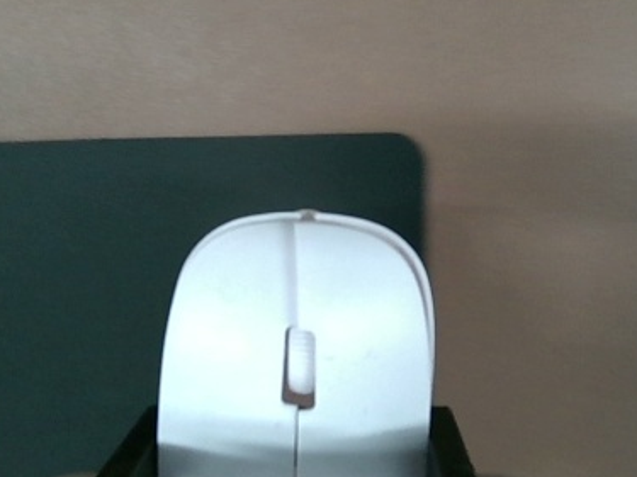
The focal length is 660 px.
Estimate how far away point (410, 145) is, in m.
0.216
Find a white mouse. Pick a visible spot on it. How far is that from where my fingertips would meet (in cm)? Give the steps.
Where the fingertips would meet: pixel (296, 461), depth ≈ 16.4 cm
White mouse: pixel (296, 374), depth ≈ 13.9 cm
Ahead = object depth - fingertip depth = 13.9 - 16.4 = -2.5 cm
Right of the fingertips ≈ 0.1 cm
Down from the fingertips ≈ -2.8 cm
Total distance = √(ahead² + right² + down²) = √((-2.5)² + 0.1² + (-2.8)²) = 3.8 cm
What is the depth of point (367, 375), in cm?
13.9
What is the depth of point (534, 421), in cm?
23.1
